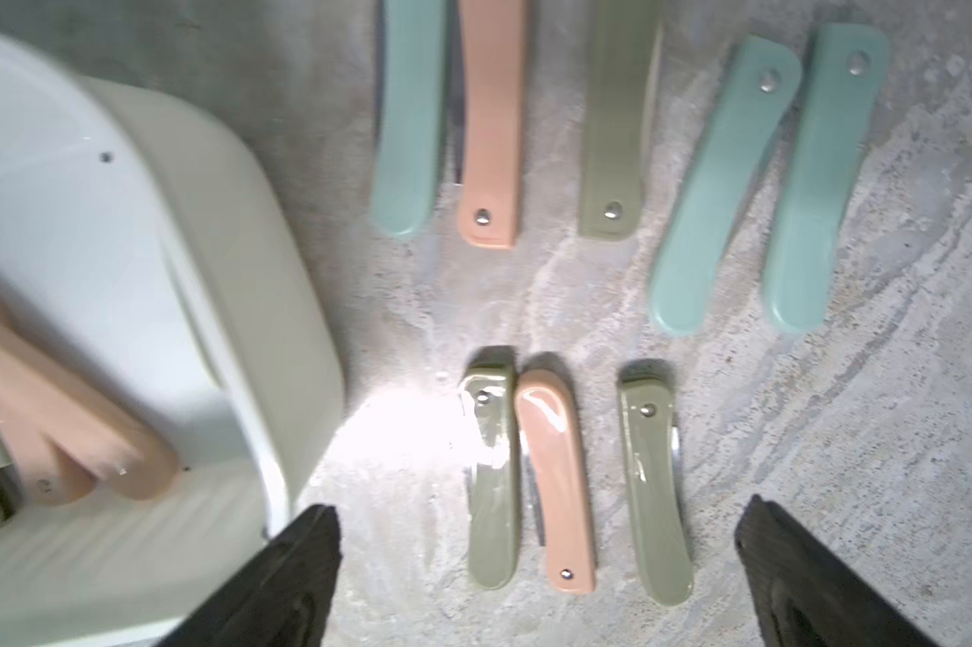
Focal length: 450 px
Input: How much does the wrist need to advance for the fingertips to be even with the teal fruit knife at (734, 152)?
Output: 9.1 centimetres
Input: What left-right and up-down translation of the end effector aligns it with the teal fruit knife at (734, 152), leaving depth alone?
Output: 6.7 centimetres right and 5.3 centimetres up
